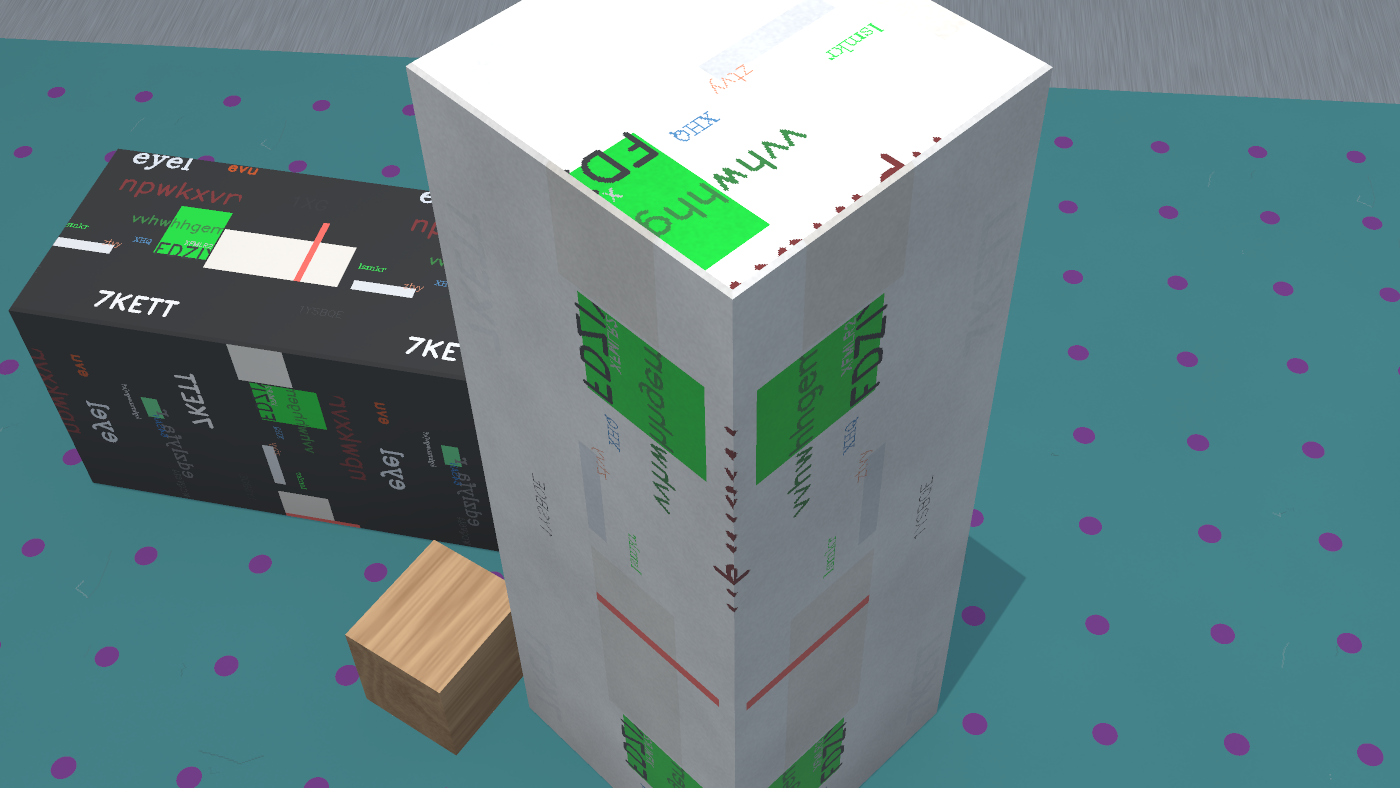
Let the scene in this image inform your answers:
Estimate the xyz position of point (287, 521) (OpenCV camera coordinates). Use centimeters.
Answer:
(-11.8, 3.6, 46.6)

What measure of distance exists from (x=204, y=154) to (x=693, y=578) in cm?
34.4

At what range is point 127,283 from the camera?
1.393 feet

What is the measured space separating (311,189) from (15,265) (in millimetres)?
149

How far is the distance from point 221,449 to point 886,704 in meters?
0.195

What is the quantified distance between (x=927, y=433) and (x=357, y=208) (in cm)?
19.7

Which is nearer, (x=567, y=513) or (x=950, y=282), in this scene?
(x=950, y=282)

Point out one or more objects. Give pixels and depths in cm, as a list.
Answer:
- block [439,647]: 40.1 cm

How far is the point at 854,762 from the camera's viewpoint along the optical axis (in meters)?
0.393

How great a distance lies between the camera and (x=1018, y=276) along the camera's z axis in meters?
0.524

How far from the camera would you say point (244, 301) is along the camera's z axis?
0.420 m

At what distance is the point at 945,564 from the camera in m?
0.361

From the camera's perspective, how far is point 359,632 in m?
0.404

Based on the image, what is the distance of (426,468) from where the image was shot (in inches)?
17.06

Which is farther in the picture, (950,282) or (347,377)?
(347,377)

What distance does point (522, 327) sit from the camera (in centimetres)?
29.1

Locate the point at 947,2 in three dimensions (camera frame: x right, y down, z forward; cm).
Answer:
(27.7, -43.9, 182.9)

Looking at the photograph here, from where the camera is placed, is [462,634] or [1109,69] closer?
[462,634]
